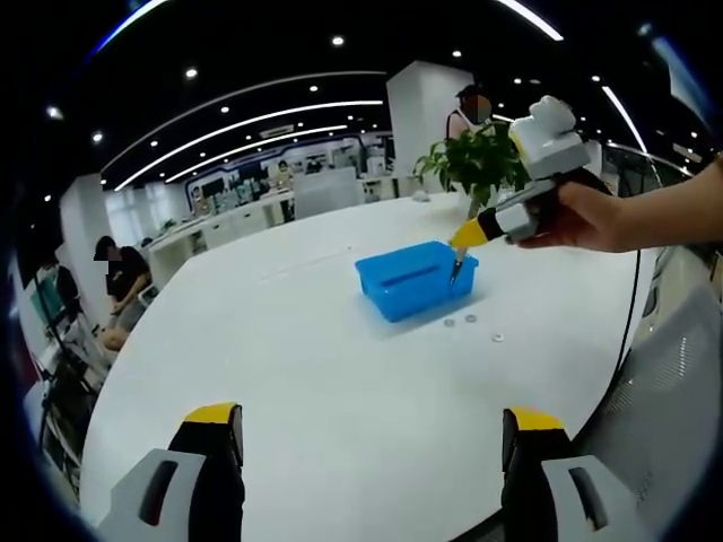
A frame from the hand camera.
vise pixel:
not in the image
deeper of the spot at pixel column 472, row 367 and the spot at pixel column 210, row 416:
spot at pixel column 472, row 367
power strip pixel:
not in the image
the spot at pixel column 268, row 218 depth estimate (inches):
98.8
